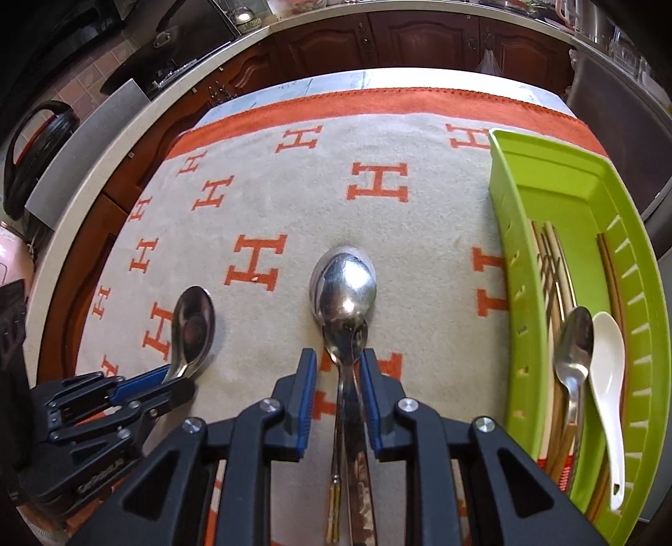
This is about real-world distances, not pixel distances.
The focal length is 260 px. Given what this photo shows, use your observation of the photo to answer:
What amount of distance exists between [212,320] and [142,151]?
471 millimetres

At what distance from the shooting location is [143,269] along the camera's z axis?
0.743 feet

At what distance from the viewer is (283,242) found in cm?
18.4

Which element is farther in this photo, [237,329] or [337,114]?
[337,114]

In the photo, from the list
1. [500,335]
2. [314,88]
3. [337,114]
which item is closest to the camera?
[500,335]

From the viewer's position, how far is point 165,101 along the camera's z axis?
1.109ft

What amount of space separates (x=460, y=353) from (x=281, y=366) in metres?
0.10

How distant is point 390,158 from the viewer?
0.634 ft

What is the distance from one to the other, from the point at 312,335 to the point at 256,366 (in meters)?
0.04

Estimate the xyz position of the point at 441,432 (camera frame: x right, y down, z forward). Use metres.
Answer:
(0.032, 0.043, 0.064)

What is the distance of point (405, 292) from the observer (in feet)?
0.48

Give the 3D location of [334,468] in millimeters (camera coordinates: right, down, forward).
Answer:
(-1, 96, 113)

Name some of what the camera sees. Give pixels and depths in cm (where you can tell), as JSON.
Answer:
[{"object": "steel spoon", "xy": [574, 340]}, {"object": "white ceramic spoon", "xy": [606, 357]}, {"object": "green slotted tray", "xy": [504, 201], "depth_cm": 12.6}]

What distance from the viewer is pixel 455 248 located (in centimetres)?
14.9

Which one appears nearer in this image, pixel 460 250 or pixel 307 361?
pixel 307 361

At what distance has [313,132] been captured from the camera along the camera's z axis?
0.24 m

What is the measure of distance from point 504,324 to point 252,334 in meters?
0.16

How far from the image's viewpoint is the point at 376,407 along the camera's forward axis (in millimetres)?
81
